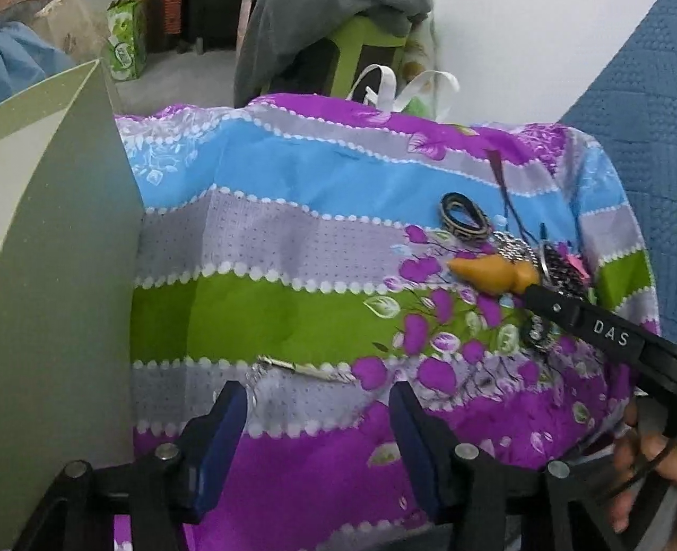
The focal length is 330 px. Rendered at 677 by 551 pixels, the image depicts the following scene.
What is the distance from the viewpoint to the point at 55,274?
0.236ft

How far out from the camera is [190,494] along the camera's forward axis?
0.190ft

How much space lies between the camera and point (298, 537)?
109 millimetres

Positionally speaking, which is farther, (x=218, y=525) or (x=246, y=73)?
(x=246, y=73)

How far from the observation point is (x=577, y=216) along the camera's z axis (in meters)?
0.288

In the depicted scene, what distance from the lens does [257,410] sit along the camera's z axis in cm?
13.9

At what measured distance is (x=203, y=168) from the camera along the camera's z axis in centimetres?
19.3

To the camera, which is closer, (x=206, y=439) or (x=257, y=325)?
(x=206, y=439)

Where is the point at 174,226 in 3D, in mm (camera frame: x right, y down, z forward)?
(-96, -31, 175)

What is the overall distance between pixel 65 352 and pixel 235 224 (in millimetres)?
116

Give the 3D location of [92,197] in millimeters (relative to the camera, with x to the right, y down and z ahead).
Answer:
(-97, -34, 101)

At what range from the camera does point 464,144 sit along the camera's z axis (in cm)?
32.6

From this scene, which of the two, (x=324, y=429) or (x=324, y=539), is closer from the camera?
(x=324, y=539)

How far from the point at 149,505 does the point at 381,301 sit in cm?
16.2

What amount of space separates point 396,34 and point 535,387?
66.6cm

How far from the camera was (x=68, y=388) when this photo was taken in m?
0.071

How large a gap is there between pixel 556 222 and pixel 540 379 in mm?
196
